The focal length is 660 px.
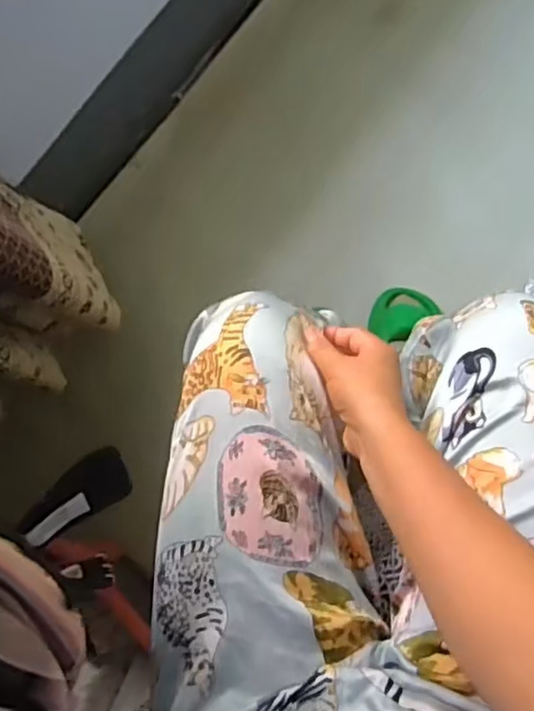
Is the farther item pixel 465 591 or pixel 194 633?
pixel 194 633

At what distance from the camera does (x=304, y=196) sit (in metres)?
1.114

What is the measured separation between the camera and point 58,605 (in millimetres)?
311

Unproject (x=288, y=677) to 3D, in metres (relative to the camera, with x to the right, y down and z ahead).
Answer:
(0.015, 0.221, 0.431)

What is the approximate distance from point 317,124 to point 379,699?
919 millimetres

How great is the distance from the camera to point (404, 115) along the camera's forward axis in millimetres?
1089

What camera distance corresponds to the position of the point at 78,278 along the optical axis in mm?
856

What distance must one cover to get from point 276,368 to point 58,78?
23.24 inches

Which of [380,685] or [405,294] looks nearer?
[380,685]

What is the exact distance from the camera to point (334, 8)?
111.5 centimetres

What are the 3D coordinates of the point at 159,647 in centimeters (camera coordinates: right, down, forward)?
(-7.4, 20.9, 46.6)

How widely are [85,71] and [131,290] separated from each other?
29.2cm

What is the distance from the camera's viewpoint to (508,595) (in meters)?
0.329

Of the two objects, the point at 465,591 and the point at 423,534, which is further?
the point at 423,534

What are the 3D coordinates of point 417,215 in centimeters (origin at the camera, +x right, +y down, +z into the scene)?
(24.8, -21.8, 107.3)

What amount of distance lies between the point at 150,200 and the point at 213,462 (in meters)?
0.712

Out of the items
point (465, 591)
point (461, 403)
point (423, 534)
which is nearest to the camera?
point (465, 591)

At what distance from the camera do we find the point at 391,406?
445 millimetres

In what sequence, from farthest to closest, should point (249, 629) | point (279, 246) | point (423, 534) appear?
point (279, 246)
point (249, 629)
point (423, 534)

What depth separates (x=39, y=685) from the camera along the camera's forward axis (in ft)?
1.037

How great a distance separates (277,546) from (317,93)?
85.9 centimetres

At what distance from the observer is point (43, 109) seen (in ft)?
2.982

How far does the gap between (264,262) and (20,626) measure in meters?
0.850
